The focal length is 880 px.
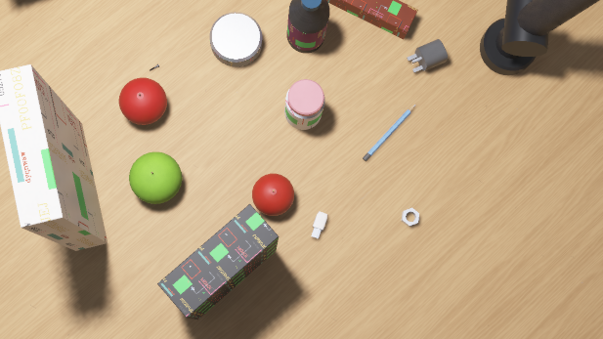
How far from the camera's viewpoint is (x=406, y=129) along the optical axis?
144.0cm

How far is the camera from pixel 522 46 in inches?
52.73

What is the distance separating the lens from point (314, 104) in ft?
4.38

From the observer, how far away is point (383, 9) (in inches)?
56.52

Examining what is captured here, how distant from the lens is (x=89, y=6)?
145.3 cm

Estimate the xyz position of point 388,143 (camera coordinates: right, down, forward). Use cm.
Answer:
(14.2, -4.3, 143.5)

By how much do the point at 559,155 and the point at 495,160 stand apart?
0.358 ft

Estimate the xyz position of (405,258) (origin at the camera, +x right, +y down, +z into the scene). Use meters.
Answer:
(0.166, 0.142, 1.402)

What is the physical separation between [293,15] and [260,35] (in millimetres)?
102

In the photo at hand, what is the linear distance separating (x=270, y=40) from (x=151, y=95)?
0.23 metres

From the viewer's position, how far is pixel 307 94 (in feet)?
4.39

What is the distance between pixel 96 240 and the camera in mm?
1327

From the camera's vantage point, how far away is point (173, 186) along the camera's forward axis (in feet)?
4.42
